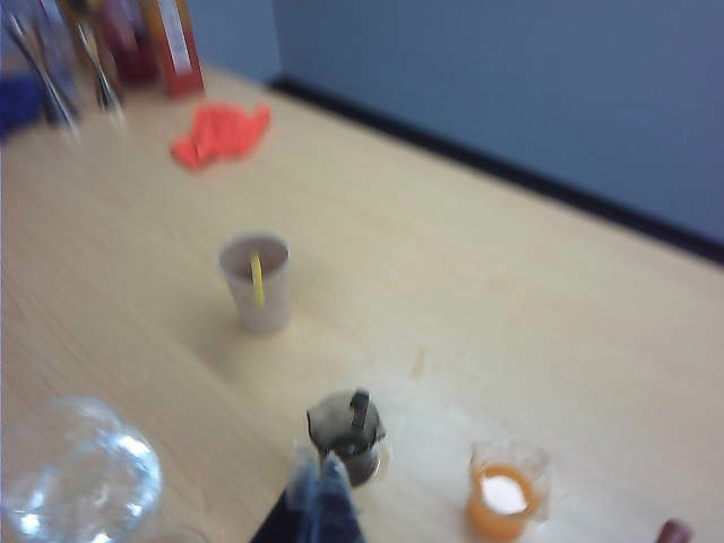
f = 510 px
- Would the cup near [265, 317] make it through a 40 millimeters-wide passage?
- nope
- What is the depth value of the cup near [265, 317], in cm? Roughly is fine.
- 55 centimeters
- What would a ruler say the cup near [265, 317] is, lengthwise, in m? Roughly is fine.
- 0.11 meters
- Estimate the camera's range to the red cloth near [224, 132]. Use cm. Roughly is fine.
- 85 centimeters
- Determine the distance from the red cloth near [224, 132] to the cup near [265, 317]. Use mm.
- 429 millimeters
